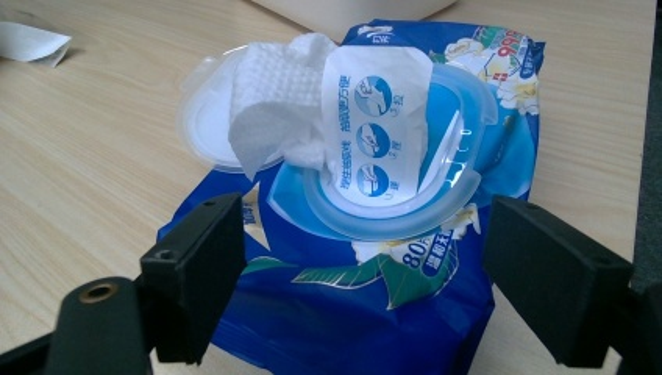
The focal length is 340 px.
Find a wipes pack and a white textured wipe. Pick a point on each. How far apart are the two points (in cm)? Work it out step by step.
Wipes pack: pixel (361, 299), depth ~ 9.9 cm
White textured wipe: pixel (277, 85), depth ~ 12.8 cm
Offset across the image ~ 7.7 cm
Depth offset = 12.8 - 9.9 = 2.9 cm
Distance = sqrt(offset across the image**2 + depth offset**2) = sqrt(7.7**2 + 2.9**2) = 8.2 cm
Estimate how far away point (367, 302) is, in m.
0.099
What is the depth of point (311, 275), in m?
0.105
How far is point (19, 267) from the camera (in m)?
0.177
